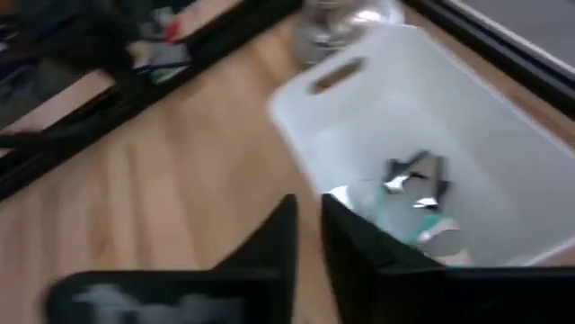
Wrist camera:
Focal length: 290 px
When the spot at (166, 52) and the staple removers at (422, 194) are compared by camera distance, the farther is the spot at (166, 52).
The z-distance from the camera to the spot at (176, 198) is 13.6 inches.
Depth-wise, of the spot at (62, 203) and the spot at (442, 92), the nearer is the spot at (442, 92).
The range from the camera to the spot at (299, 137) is 11.6 inches.
